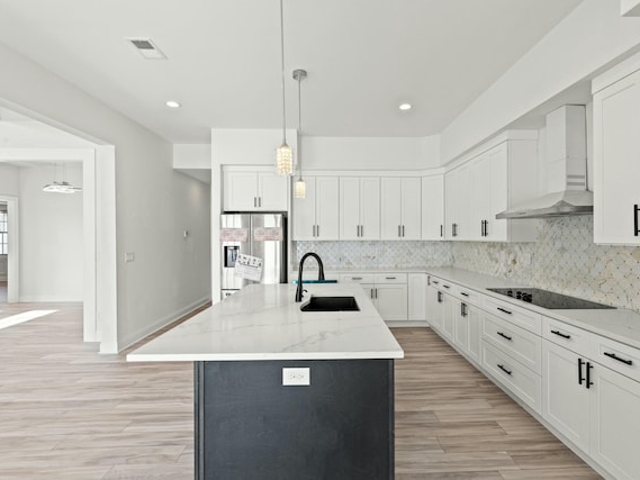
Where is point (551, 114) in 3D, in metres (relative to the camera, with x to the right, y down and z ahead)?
(1.98, -1.07, 3.04)

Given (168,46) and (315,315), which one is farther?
(168,46)

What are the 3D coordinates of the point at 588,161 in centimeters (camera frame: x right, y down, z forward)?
(219, -64, 289)

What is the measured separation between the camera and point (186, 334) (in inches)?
69.6

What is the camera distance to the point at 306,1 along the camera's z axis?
2356 mm

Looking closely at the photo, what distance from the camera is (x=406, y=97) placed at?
3961 mm

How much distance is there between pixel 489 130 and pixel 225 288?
3.82 m

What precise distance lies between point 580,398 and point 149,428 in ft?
9.59

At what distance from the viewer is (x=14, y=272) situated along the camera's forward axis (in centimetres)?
785

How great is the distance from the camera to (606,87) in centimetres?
222

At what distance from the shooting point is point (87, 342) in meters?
4.72

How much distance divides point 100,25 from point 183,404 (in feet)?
9.79

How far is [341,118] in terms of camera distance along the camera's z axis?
470 cm

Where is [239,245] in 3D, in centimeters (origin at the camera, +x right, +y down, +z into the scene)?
(-110, 8, 506)

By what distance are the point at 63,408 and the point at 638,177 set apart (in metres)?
4.42

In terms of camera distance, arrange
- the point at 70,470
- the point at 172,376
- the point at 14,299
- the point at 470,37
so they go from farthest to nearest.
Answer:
the point at 14,299
the point at 172,376
the point at 470,37
the point at 70,470

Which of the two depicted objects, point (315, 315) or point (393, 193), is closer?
point (315, 315)

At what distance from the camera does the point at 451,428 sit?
2.63m

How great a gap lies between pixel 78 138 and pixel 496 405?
5371mm

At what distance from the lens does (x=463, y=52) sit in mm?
2956

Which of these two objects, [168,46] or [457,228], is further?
[457,228]

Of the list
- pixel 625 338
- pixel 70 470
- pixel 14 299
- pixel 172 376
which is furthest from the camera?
pixel 14 299

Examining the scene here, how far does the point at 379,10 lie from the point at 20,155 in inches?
182
